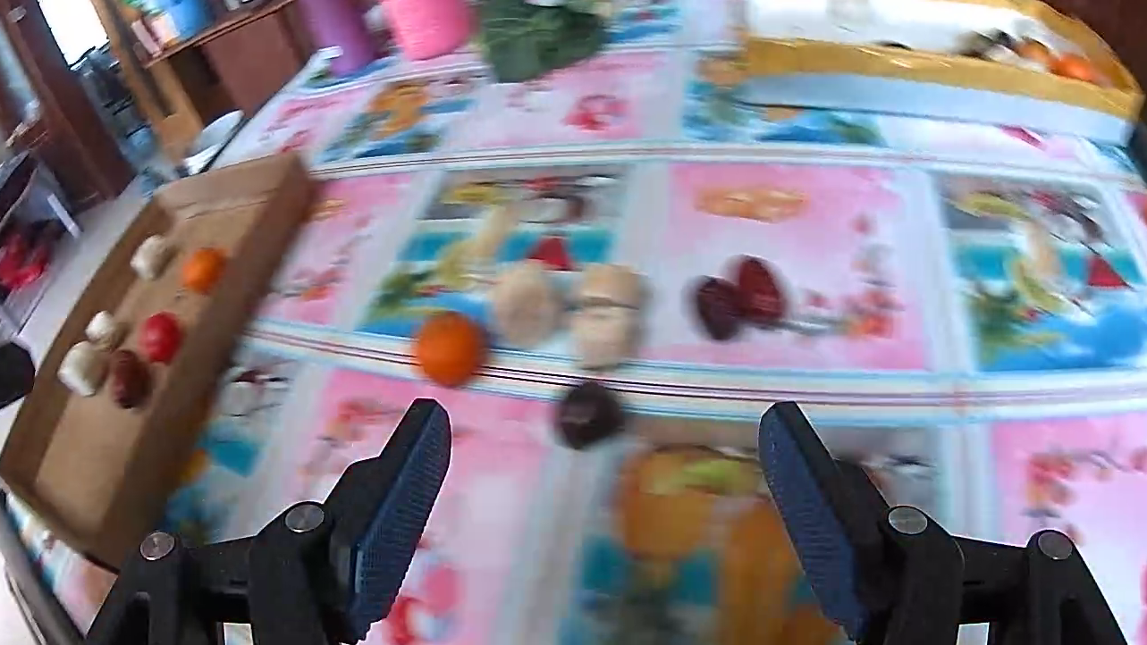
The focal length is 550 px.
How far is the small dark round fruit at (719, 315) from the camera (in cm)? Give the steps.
Actual size ≈ 2.6 cm
Opposite edges: (710, 278), (726, 340)
Size in pixels = √((726 - 710)² + (340 - 278)²) = 64 px
Depth = focal length × actual size / size in pixels = 550 × 2.6 / 64 = 22.3 cm
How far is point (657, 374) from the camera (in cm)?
21.4
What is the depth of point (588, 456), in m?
0.20
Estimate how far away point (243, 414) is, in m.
0.23
